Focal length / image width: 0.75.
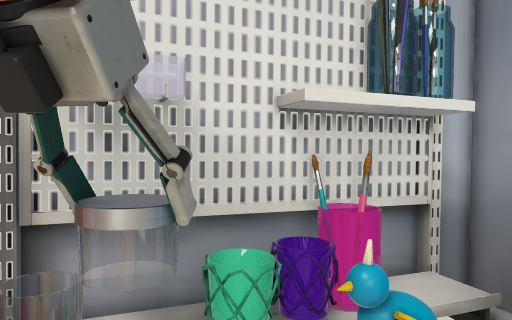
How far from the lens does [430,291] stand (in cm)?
56.1

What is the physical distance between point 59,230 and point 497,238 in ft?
2.266

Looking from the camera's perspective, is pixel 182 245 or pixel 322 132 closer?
pixel 182 245

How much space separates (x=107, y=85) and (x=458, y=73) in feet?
2.181

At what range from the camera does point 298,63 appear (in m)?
0.550

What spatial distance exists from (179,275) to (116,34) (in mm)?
367

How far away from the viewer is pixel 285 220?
58.3cm

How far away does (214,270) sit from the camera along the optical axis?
42.5cm

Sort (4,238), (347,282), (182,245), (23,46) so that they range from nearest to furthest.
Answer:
1. (23,46)
2. (347,282)
3. (4,238)
4. (182,245)

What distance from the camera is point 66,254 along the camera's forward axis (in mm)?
474

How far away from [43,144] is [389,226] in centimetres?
54.1

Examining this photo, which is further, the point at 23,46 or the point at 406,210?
the point at 406,210

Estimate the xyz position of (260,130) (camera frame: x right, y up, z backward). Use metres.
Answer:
(0.006, 0.040, -0.531)

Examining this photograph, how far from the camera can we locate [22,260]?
456 millimetres

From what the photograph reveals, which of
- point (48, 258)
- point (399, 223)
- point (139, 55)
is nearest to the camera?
point (139, 55)

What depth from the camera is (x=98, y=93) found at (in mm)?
242

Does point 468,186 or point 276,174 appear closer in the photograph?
point 276,174

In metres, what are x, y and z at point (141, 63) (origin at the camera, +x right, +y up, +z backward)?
(-0.081, 0.068, -0.274)

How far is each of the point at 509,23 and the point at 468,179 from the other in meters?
0.277

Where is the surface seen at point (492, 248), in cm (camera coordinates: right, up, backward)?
(41.6, -15.6, -68.2)

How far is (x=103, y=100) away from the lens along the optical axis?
0.246 m

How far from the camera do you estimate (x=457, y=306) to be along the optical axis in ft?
1.672

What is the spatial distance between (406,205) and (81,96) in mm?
575
